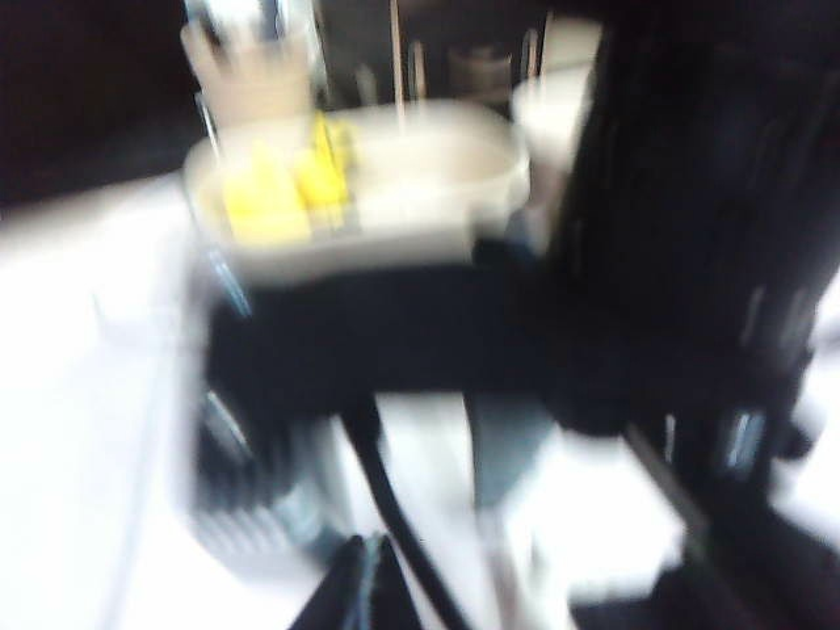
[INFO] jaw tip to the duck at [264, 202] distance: 24.4 cm
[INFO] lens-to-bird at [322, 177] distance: 33.3 cm
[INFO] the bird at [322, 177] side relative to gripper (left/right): left
